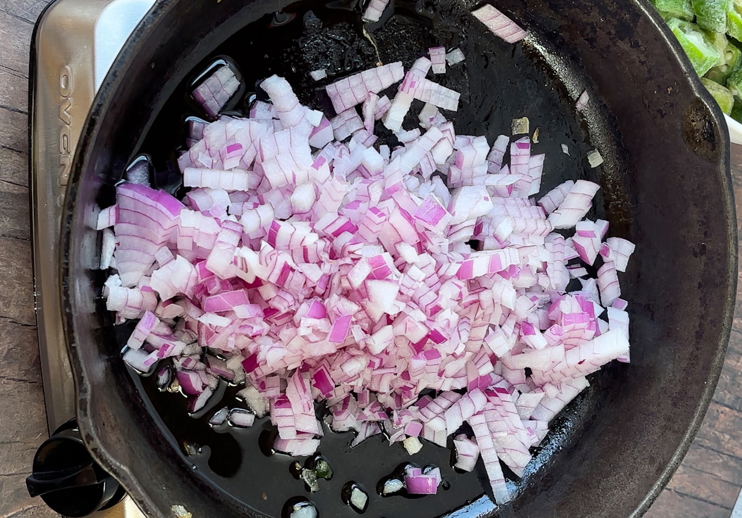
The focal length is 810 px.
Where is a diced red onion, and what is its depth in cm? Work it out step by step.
Pixel: (369, 276)
Endpoints: (94, 224), (625, 324)
Span in the image = √((625 - 94)² + (324 - 224)²) = 540 px
Physical span ≈ 22.4 cm
Depth = focal length × physical span / span in the image = 810 × 22.4 / 540 = 33.6 cm
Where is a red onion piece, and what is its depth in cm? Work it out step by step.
Pixel: (499, 23)
Endpoints: (477, 9), (522, 38)
Span in the image = √((522 - 477)² + (38 - 9)²) = 54 px
Physical span ≈ 2.5 cm
Depth = focal length × physical span / span in the image = 810 × 2.5 / 54 = 37.5 cm
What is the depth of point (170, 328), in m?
0.329
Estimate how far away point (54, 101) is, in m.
0.329
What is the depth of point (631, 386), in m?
0.376
